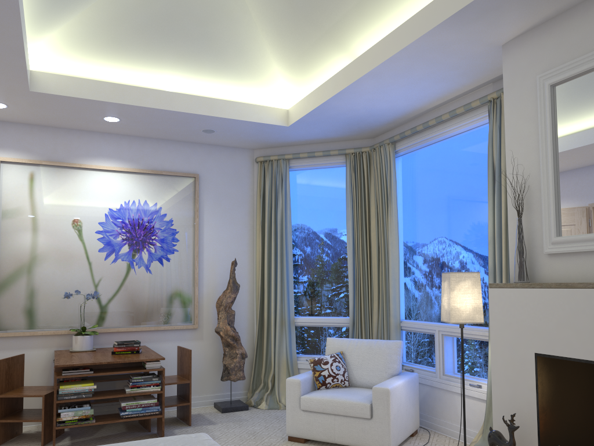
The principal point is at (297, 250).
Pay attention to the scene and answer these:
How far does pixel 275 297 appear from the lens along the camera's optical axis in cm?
498

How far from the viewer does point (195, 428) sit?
4075 mm

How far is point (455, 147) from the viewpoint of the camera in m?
3.95

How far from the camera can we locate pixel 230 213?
5.05 m

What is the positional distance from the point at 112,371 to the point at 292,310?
6.02 ft

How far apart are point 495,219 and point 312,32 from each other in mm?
1805

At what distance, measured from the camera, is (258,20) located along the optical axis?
12.5ft

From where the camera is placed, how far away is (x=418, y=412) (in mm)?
3890

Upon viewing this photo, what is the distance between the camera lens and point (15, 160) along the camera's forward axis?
4.25m

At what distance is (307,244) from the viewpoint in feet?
16.6

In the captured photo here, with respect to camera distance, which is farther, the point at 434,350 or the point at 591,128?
the point at 434,350

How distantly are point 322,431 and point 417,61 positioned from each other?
2524mm

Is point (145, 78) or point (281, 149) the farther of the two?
point (281, 149)

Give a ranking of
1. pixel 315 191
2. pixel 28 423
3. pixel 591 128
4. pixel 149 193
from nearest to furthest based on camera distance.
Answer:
pixel 591 128 → pixel 28 423 → pixel 149 193 → pixel 315 191

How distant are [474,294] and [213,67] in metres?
2.62

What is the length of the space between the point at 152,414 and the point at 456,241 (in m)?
2.61

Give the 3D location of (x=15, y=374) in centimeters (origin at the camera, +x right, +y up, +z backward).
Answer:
(-213, -94, -390)

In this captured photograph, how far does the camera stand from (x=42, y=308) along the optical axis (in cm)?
428

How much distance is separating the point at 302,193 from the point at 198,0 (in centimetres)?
204

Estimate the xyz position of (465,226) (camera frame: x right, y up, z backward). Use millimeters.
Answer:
(1259, 182, -3838)

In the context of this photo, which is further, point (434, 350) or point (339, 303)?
point (339, 303)

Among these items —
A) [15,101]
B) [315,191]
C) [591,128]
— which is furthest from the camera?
[315,191]

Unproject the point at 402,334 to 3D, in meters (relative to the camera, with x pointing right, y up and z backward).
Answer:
(0.90, -0.72, -4.40)
